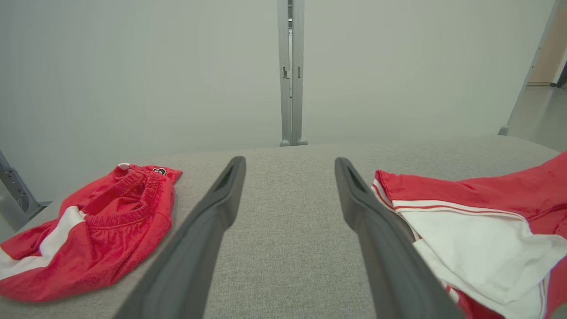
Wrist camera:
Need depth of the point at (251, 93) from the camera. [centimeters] about 72.9 cm
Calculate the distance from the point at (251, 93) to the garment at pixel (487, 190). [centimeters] about 64.0 cm
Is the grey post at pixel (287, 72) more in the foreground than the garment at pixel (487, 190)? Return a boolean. false
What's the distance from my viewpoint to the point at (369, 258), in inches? about 2.9 in
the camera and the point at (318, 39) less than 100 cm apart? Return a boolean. true
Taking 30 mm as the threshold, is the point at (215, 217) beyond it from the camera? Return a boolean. true
